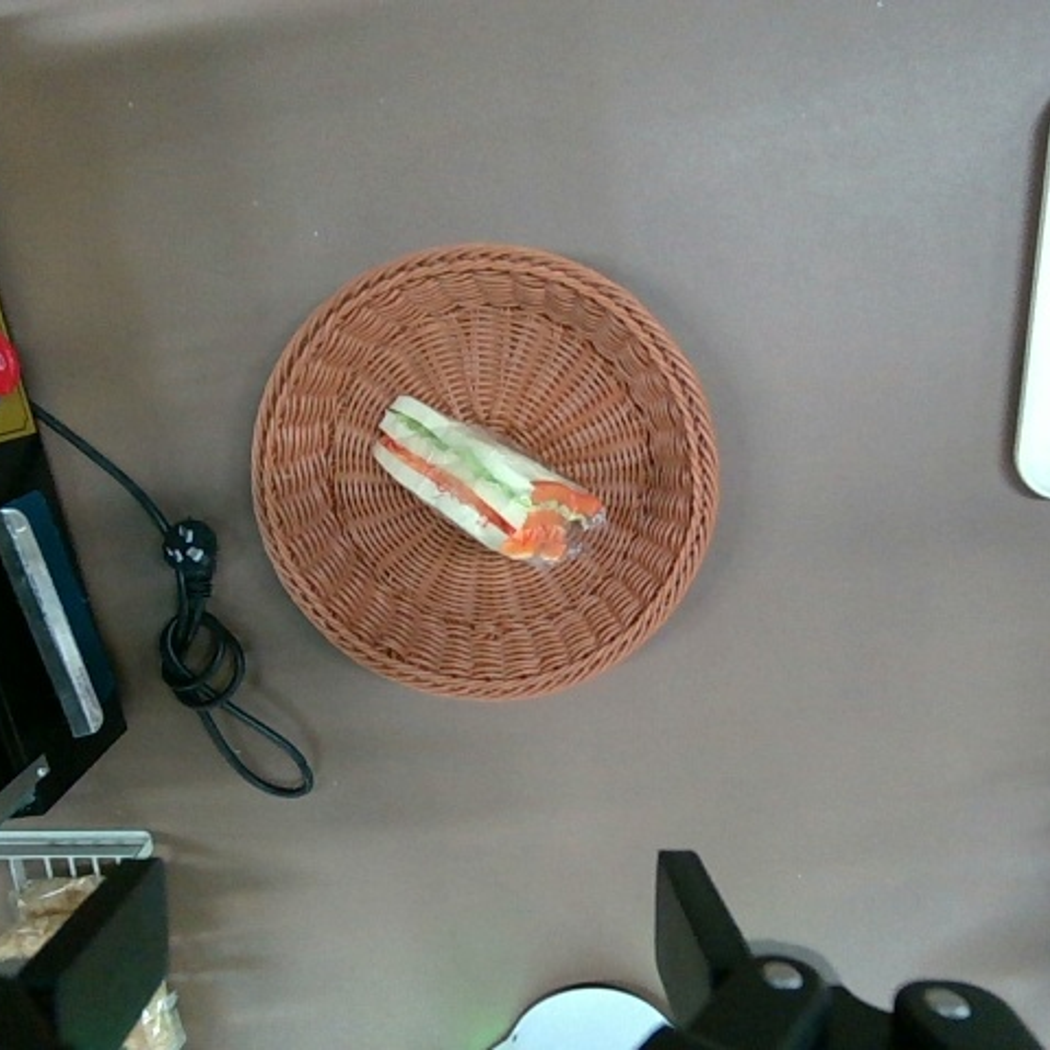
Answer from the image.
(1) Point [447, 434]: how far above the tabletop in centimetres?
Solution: It's 7.1 cm up.
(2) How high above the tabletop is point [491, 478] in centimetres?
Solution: It's 11.0 cm up.
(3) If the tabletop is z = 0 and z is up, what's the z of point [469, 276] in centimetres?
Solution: Its height is 4.0 cm.
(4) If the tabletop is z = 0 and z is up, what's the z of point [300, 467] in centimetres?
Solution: Its height is 3.1 cm.
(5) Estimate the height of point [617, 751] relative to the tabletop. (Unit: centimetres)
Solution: Its height is 0.0 cm.
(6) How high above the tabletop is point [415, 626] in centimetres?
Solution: Its height is 2.6 cm.
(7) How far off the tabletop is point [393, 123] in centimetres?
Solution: Its height is 0.0 cm.
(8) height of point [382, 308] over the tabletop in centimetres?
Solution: It's 3.5 cm up.
